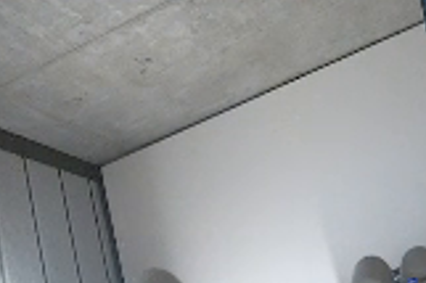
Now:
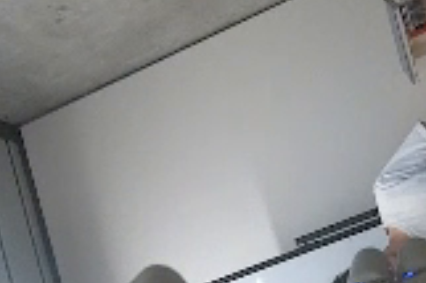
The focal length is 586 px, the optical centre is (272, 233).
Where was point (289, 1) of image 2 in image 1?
[357, 53]
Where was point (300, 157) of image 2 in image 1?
[364, 202]
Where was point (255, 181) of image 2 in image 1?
[319, 224]
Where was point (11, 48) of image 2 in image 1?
[99, 95]
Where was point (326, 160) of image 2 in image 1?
[390, 205]
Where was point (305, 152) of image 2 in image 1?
[369, 197]
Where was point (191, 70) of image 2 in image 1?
[261, 117]
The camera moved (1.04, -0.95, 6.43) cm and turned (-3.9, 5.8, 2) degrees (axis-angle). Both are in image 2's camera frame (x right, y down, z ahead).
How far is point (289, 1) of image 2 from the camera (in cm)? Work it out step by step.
Match in image 1: (357, 53)
Lens distortion: small, but non-square pixels can throw off triangulation
Depth ≈ 225.6 cm
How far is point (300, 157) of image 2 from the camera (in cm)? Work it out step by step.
Match in image 1: (364, 202)
Lens distortion: small, but non-square pixels can throw off triangulation
Depth ≈ 222.2 cm
